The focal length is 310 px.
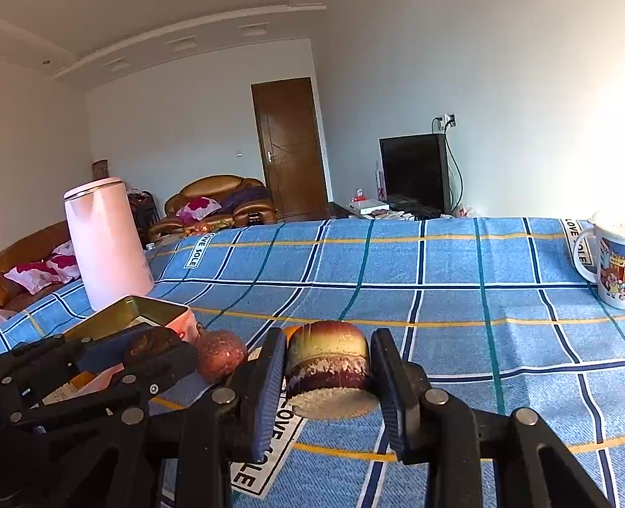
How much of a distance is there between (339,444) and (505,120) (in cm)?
147.7

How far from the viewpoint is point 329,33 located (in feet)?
10.04

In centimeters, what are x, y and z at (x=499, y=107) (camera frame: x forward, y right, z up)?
(112.3, 86.2, 68.9)

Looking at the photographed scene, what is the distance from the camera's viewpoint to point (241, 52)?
3.77 meters

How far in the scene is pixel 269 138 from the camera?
14.094 ft

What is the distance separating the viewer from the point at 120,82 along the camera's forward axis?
3444 mm

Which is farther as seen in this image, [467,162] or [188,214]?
[188,214]

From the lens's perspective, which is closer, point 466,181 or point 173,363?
point 173,363

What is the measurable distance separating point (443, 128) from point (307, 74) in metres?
3.33

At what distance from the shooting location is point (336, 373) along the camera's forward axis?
0.10 meters

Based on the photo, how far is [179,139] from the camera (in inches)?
155.09

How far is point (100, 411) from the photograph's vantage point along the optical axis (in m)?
0.09

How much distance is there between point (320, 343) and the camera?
0.348 ft

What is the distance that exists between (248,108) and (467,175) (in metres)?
3.54

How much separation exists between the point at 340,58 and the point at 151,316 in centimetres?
348.7

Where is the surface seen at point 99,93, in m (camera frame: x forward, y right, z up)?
(3.397, -3.282, 2.445)

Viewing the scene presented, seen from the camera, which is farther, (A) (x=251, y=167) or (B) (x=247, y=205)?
(A) (x=251, y=167)

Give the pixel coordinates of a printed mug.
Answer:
(624, 258)
